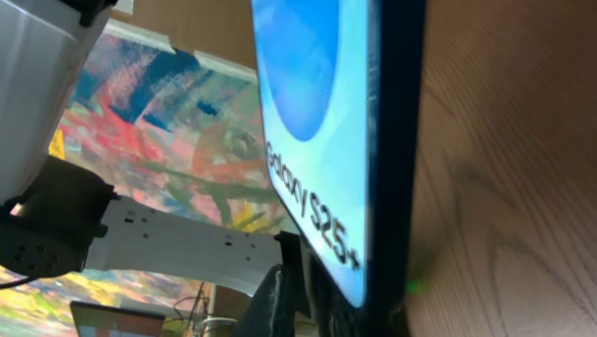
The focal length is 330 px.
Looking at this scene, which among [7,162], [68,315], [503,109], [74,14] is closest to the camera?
[74,14]

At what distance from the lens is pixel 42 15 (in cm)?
19.2

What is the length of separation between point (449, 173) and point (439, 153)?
3.5 centimetres

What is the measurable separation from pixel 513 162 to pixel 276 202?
949mm

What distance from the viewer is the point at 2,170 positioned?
0.821 ft

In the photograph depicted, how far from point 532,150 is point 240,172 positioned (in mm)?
891

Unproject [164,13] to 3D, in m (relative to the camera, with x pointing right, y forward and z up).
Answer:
(-0.318, 0.776, 0.368)

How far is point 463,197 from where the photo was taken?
0.37 meters

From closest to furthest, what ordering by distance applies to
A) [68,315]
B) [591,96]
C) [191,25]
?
[591,96]
[191,25]
[68,315]

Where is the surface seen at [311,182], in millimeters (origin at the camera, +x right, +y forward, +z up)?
(3, 77, -3)

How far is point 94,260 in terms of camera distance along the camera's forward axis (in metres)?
0.31

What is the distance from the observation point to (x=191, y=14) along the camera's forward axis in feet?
2.59

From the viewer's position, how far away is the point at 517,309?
0.944 ft

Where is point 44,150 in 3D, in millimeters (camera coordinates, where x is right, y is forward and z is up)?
(-213, 274, 15)

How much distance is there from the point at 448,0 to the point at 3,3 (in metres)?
0.51

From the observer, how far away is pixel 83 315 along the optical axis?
1405 mm

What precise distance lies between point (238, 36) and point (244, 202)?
1.970 ft

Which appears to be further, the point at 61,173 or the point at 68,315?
the point at 68,315

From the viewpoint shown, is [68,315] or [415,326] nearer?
[415,326]

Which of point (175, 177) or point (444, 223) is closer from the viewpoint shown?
point (444, 223)

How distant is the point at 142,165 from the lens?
3.451 ft

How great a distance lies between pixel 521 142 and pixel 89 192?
0.43 meters

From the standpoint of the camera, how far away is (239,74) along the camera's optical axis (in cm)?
84.5
